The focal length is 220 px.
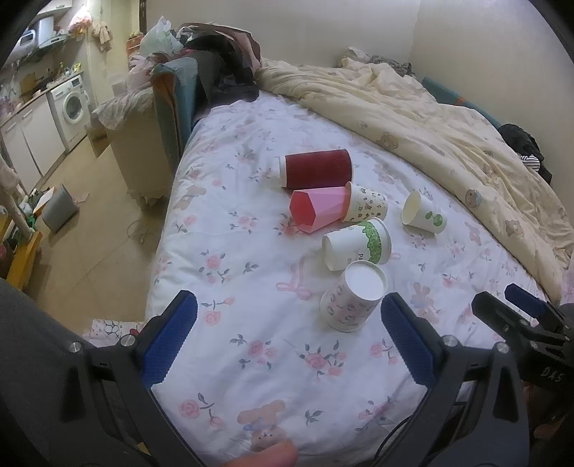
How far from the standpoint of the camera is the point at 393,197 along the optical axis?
45.0 cm

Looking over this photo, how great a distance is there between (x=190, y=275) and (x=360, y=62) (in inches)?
59.85

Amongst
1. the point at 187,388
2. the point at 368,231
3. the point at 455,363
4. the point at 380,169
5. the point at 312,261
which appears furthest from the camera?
the point at 380,169

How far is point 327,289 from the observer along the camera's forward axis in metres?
0.291

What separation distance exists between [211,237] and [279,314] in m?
0.148

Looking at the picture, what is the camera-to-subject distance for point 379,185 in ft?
1.547

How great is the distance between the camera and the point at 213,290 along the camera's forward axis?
10.31 inches

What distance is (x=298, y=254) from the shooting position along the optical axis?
320 mm

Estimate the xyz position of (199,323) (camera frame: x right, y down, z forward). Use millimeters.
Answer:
(-101, 105, 219)

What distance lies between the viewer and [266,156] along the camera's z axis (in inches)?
18.78

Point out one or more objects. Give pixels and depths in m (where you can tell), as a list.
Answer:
- grey bin (59,208)
- dark red ribbed cup (317,172): 0.378 m
- floral bedsheet (252,360): 0.209 m
- washing machine (71,107)
- pink faceted cup (315,211): 0.310 m
- panda-print cup (368,208): 0.342 m

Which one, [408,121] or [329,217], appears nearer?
[329,217]

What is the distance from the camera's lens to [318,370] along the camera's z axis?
0.211 m

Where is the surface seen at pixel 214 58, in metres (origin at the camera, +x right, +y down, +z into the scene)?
(-0.303, -0.706, 0.668)

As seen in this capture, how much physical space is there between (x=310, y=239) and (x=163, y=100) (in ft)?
1.542

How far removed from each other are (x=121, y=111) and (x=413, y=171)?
933 mm

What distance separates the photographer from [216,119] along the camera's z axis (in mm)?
548

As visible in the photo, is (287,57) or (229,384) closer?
(229,384)
